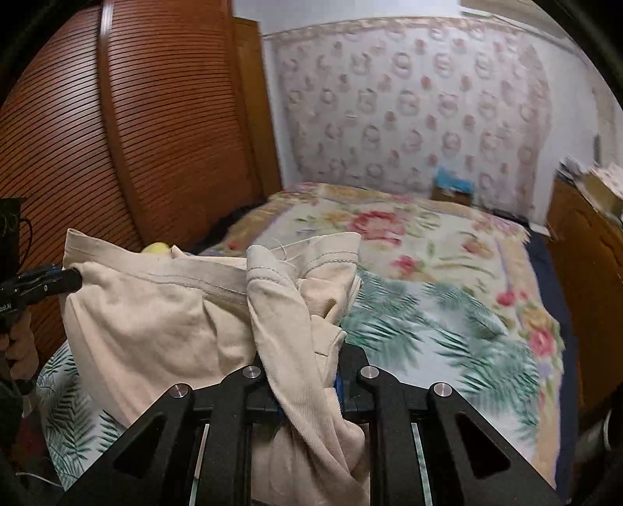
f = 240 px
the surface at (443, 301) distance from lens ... 47.8 cm
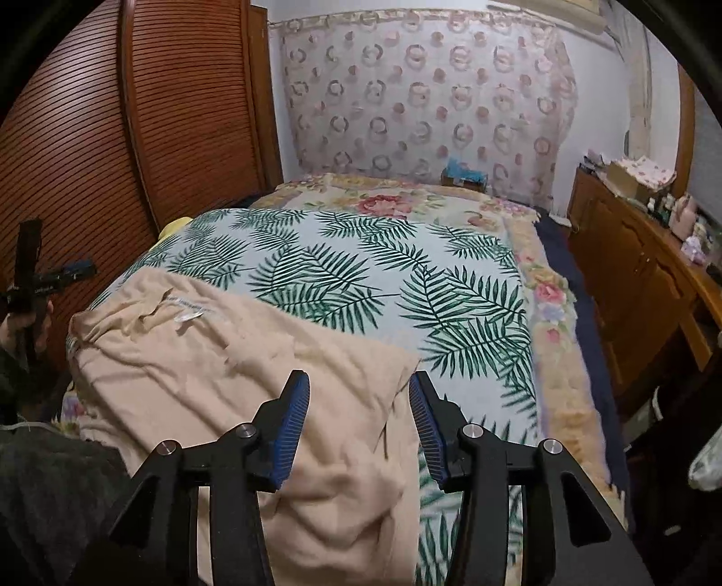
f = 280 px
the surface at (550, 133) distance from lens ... 135.2 cm
